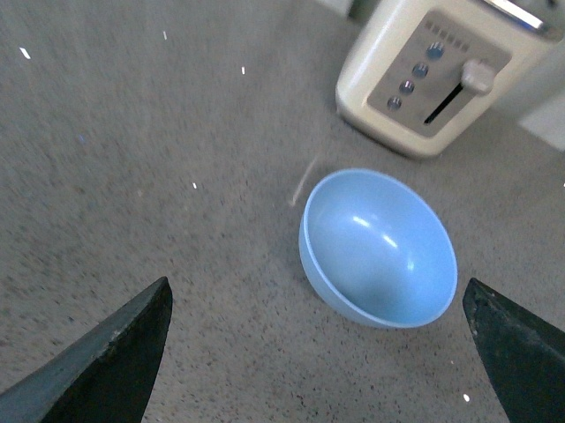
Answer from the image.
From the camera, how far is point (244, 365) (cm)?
24.4 cm

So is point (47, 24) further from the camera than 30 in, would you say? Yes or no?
No

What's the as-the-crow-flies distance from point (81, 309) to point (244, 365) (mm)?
114 mm

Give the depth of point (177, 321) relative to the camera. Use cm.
24.4 cm

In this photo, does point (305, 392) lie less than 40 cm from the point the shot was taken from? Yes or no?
Yes

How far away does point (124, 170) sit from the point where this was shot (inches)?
11.6 in

